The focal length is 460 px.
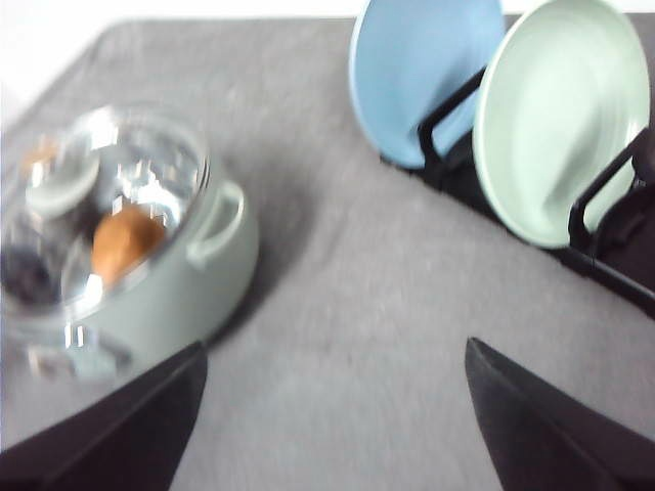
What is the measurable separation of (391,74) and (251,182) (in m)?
0.23

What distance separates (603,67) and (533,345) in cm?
25.1

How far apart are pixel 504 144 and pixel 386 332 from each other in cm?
19.2

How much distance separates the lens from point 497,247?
45.0 cm

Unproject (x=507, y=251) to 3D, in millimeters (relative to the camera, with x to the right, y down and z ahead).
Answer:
(164, 7, 445)

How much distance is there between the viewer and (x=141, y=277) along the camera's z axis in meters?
0.36

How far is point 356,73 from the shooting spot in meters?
0.43

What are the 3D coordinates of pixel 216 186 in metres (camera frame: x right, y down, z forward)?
(-0.107, -0.052, 0.414)

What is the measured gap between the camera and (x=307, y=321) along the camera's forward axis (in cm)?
45.4

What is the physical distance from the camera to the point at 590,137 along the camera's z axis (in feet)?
1.38

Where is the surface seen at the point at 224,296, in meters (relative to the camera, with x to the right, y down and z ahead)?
(-0.105, 0.049, 0.435)

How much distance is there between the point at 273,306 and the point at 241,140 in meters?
0.28

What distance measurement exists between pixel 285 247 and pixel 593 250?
0.987ft

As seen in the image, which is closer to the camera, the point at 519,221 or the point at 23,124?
the point at 519,221

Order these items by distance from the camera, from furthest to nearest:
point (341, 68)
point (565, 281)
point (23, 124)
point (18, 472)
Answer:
point (23, 124) → point (341, 68) → point (565, 281) → point (18, 472)

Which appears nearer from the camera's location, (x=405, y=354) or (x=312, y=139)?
(x=405, y=354)

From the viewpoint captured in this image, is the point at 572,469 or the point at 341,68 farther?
the point at 341,68

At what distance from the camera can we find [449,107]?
0.47 m

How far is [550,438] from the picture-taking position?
85 mm

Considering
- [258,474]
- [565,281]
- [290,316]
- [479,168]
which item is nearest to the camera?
[479,168]

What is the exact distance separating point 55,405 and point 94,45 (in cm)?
75.0

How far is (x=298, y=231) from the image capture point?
52.4cm

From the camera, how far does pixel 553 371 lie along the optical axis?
1.223 feet
